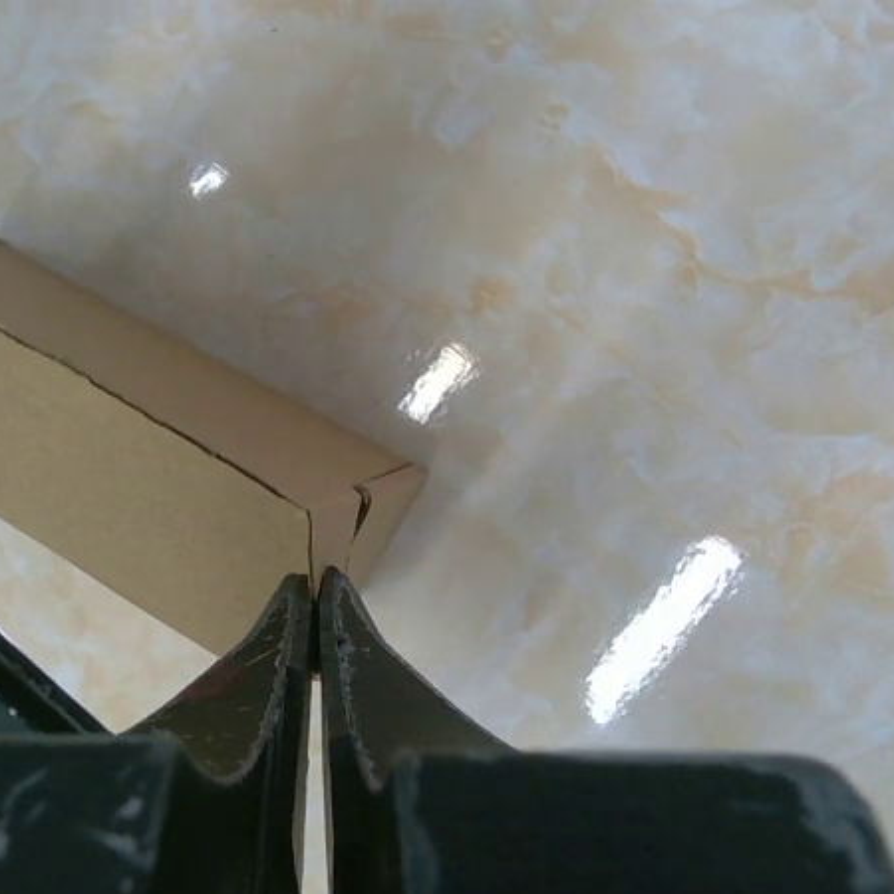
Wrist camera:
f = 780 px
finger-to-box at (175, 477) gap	4.6 centimetres
